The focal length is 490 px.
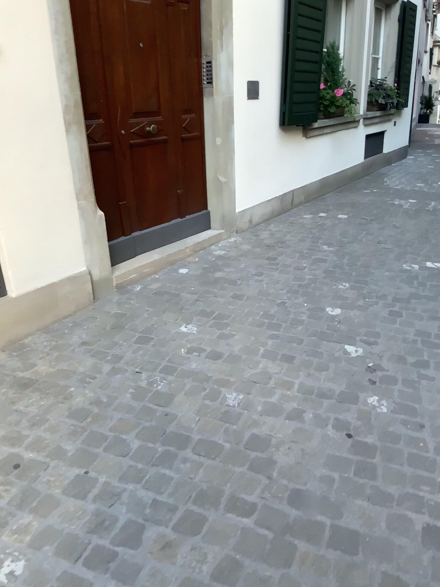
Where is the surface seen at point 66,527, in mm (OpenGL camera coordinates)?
(-478, -753, -1525)

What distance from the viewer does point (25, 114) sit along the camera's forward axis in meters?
2.49

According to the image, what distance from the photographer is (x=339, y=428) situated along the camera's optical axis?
1.97m

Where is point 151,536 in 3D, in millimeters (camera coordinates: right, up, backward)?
(-208, -765, -1492)

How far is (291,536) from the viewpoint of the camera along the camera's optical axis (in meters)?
1.49

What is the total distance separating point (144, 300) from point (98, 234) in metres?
0.51

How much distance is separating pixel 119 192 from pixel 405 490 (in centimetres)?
259

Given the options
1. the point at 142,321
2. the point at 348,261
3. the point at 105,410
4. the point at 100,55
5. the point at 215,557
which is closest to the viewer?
the point at 215,557

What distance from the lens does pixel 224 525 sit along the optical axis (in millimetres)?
1531

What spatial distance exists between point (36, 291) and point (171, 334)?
0.79 metres

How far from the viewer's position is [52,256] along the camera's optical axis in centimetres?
277

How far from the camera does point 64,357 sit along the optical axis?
2469mm

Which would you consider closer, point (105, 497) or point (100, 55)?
point (105, 497)

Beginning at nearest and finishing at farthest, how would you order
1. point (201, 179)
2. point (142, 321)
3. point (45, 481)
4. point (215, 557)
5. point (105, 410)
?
1. point (215, 557)
2. point (45, 481)
3. point (105, 410)
4. point (142, 321)
5. point (201, 179)

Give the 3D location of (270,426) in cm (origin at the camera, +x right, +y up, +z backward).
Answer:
(21, -57, -198)

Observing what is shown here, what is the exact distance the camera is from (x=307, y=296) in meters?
3.18

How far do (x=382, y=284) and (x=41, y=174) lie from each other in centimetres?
228

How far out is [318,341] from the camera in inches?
104

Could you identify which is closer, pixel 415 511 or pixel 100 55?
pixel 415 511

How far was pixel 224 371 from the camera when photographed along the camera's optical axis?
2.35 metres

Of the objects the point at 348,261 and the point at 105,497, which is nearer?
the point at 105,497

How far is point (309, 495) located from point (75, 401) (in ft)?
3.51

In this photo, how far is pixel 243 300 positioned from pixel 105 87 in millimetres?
1640
